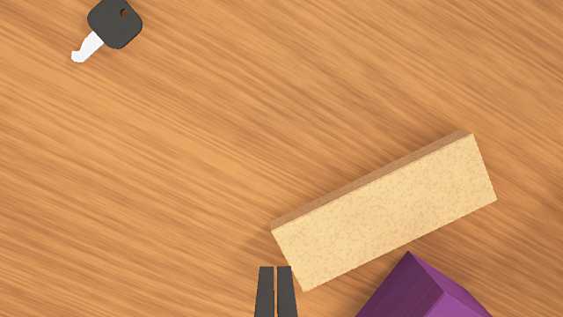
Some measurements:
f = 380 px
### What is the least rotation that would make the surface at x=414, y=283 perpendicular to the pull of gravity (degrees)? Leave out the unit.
90

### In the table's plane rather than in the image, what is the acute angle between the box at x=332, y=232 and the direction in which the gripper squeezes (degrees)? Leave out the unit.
26

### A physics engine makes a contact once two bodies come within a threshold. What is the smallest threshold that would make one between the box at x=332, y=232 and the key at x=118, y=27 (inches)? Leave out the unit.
4.9

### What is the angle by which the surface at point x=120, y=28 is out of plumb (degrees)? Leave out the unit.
90

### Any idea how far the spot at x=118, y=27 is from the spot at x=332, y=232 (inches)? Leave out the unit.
6.1

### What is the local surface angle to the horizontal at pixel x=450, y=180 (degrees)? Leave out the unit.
0

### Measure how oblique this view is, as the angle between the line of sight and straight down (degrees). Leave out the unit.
13

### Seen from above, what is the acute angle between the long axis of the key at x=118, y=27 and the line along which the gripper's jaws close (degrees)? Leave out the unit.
39

